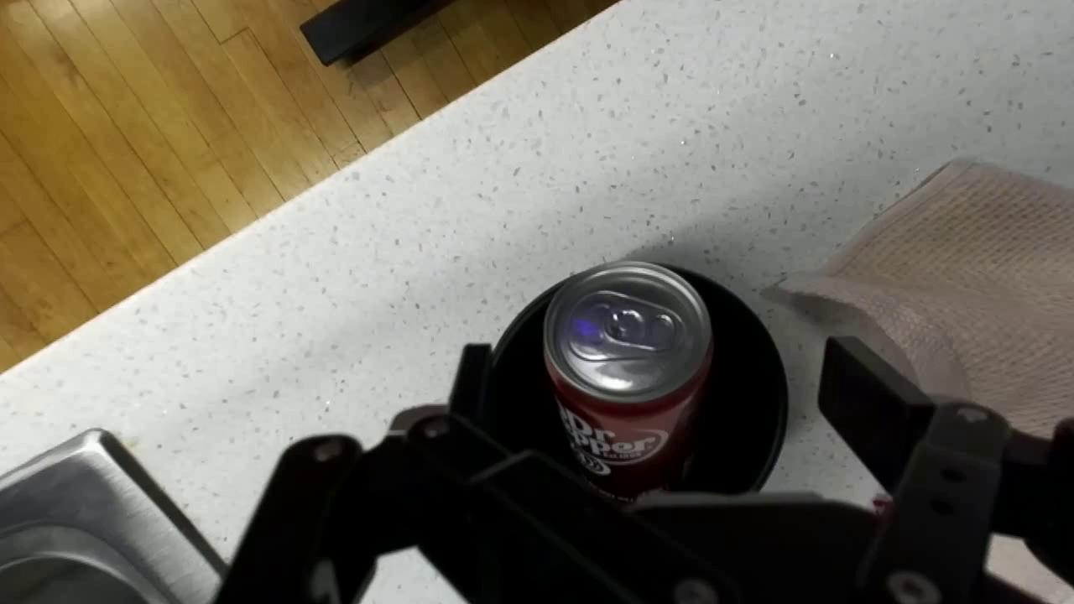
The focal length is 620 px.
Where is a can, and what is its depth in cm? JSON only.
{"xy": [631, 419], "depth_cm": 20.5}
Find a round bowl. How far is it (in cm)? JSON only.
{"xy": [750, 395], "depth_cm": 25.2}
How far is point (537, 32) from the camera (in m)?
1.174
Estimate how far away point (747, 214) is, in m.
0.290
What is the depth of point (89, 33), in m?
1.116
